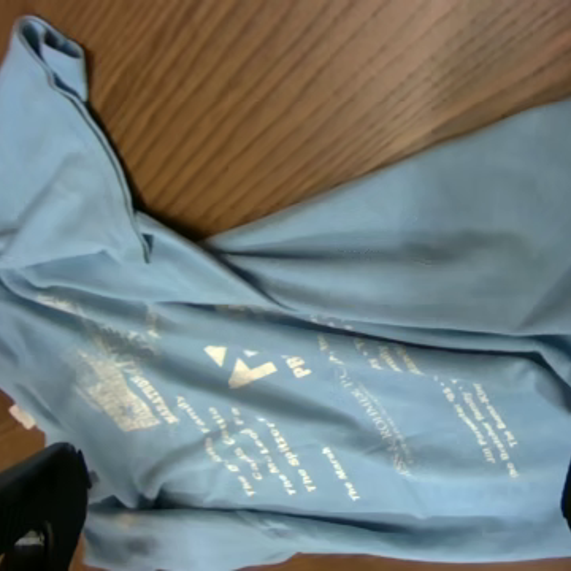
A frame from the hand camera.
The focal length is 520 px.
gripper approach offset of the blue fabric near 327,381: 20 cm
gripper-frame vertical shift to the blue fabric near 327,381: down: 12 cm
